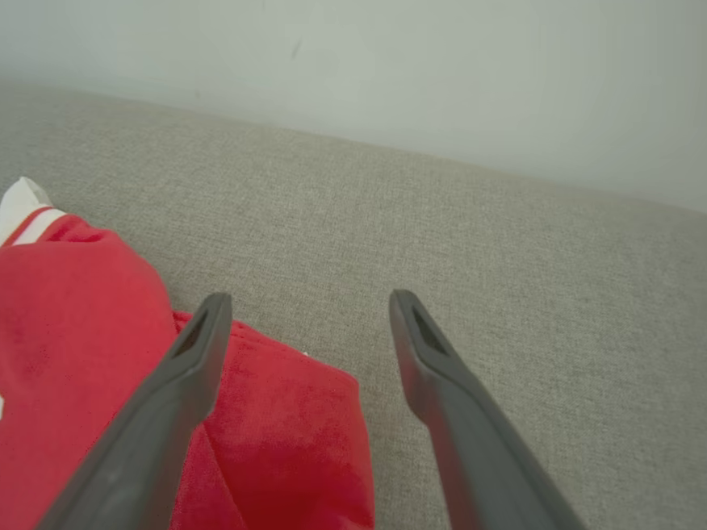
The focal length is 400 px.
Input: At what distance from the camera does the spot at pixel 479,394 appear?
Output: About 7.6 cm
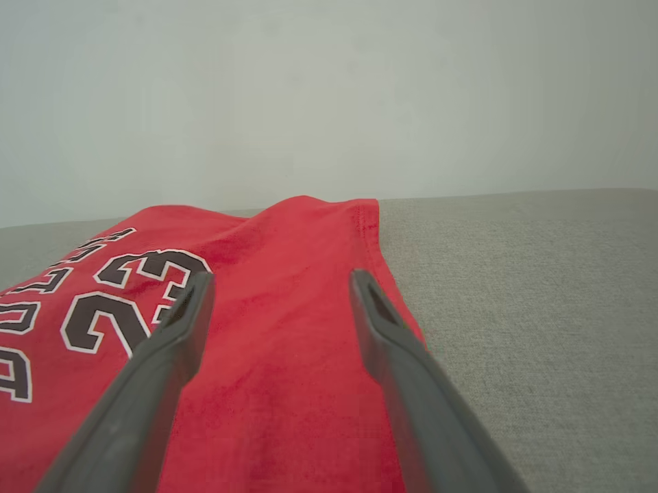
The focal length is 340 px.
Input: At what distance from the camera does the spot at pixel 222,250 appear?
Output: About 27.0 cm
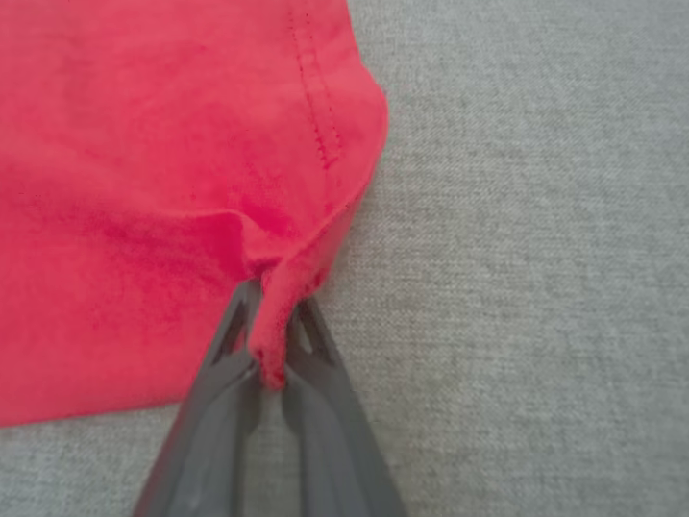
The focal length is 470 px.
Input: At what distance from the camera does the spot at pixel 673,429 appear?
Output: About 9.4 cm
